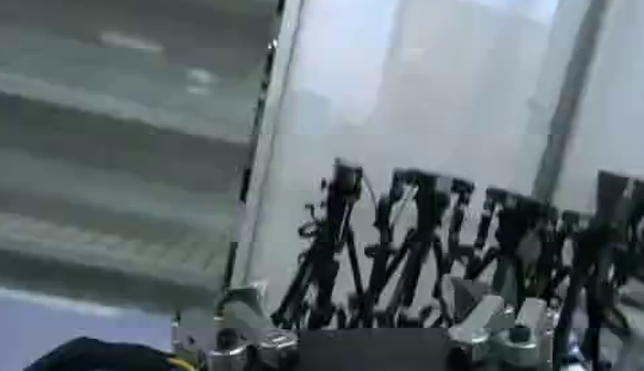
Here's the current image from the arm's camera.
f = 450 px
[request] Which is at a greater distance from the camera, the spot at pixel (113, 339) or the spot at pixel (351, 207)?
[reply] The spot at pixel (351, 207)
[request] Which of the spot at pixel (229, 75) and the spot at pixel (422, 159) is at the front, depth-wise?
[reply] The spot at pixel (229, 75)
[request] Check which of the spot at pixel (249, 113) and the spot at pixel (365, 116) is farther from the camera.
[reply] The spot at pixel (365, 116)
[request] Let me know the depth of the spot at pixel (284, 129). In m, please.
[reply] 1.60 metres
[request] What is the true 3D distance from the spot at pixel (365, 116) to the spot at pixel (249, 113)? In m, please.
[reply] 0.45 metres
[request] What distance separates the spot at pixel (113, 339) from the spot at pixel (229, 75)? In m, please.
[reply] 0.97 metres
